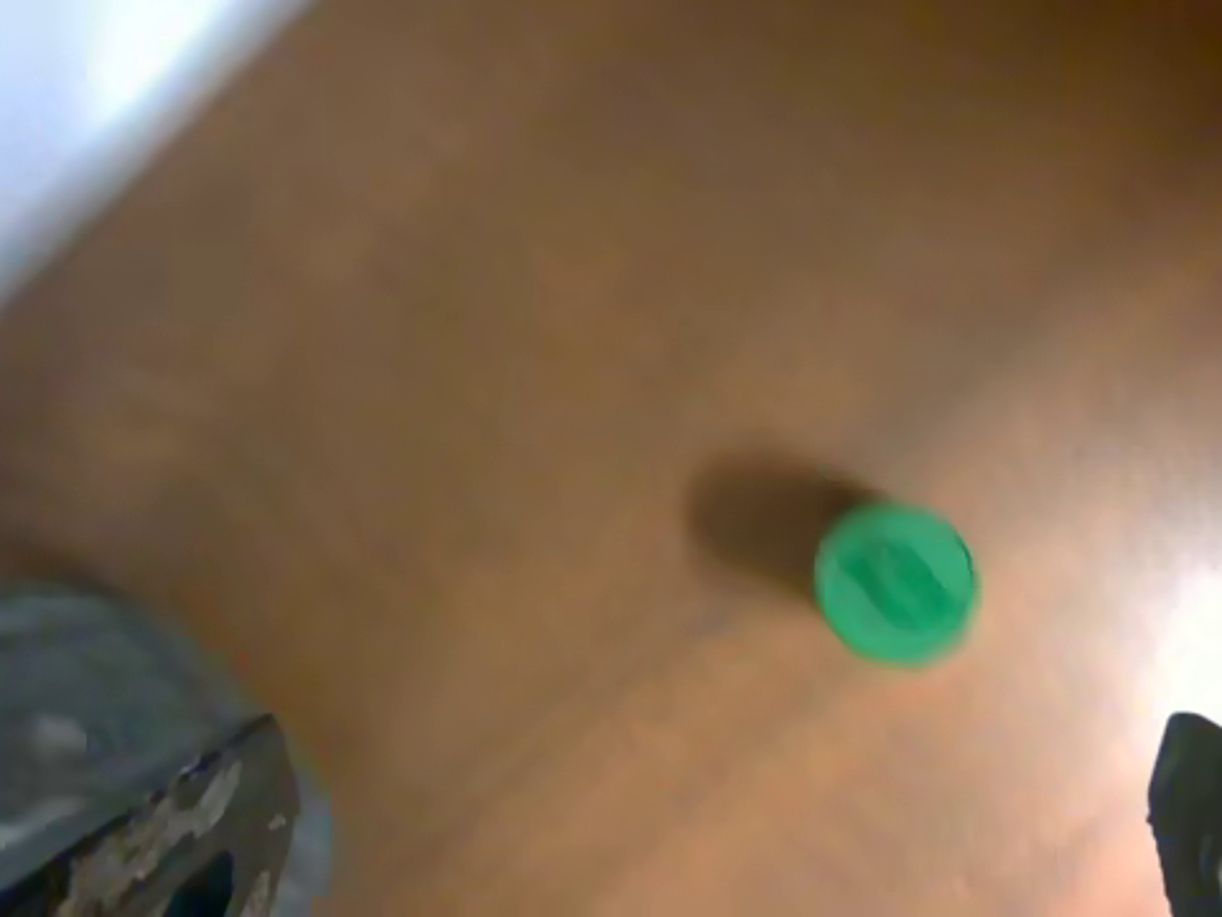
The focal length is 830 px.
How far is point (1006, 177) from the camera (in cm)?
43.0
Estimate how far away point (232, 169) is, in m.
0.469
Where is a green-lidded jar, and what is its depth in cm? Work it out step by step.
Position in the image: (894, 584)
Opposite edges: (812, 567), (977, 600)
Apparent size = √((977 − 812)² + (600 − 567)²) = 168 px
Physical size ≈ 6.9 cm
Distance = focal length × physical size / apparent size = 830 × 6.9 / 168 = 34.1 cm
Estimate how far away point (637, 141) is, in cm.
44.9
